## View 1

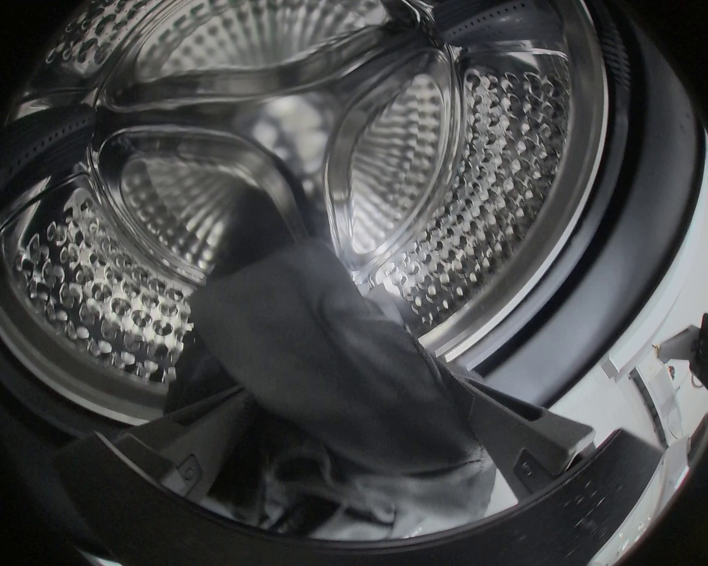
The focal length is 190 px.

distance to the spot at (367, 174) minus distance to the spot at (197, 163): 8 cm
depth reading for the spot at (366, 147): 20 cm
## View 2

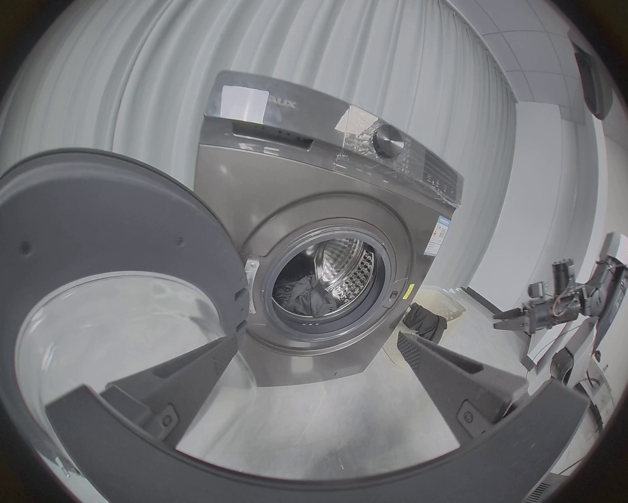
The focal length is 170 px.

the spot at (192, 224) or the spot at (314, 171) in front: the spot at (192, 224)
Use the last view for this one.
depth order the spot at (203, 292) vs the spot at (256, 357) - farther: the spot at (256, 357)
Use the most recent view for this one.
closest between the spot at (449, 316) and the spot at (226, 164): the spot at (226, 164)
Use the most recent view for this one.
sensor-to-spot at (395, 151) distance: 25 cm
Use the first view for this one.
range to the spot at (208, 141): 14 cm
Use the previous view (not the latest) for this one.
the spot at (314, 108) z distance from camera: 15 cm
